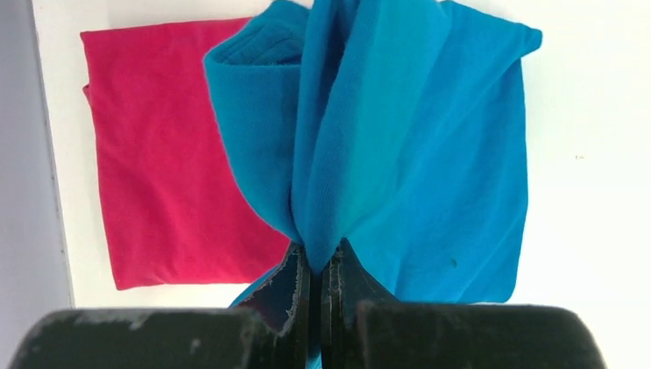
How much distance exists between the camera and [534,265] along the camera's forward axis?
0.944 feet

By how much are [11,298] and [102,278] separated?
3.46 inches

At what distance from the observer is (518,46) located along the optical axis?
260 mm

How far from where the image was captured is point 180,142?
301 mm

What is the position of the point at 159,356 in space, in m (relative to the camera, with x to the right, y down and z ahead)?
(-0.013, 0.014, 0.030)

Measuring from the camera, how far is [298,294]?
8.4 cm

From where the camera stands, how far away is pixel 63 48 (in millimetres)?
340

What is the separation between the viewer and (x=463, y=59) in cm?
24.8

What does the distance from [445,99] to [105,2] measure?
0.969ft

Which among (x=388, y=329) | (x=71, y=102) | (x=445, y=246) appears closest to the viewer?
(x=388, y=329)

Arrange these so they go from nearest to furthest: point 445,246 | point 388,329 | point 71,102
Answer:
point 388,329 < point 445,246 < point 71,102

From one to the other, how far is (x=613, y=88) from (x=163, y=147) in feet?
1.11

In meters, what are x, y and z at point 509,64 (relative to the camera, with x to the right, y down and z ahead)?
(0.127, -0.083, 0.260)

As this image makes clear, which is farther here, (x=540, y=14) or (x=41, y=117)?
(x=41, y=117)

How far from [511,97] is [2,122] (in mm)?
438

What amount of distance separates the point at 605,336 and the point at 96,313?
362mm

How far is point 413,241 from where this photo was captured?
259 mm

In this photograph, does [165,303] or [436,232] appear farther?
[165,303]

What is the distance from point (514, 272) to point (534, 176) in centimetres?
7.4

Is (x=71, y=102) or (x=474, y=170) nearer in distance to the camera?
(x=474, y=170)

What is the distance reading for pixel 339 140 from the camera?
0.393 ft

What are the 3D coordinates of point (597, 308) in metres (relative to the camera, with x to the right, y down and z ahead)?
(0.209, 0.095, 0.283)

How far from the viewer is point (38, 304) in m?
0.38
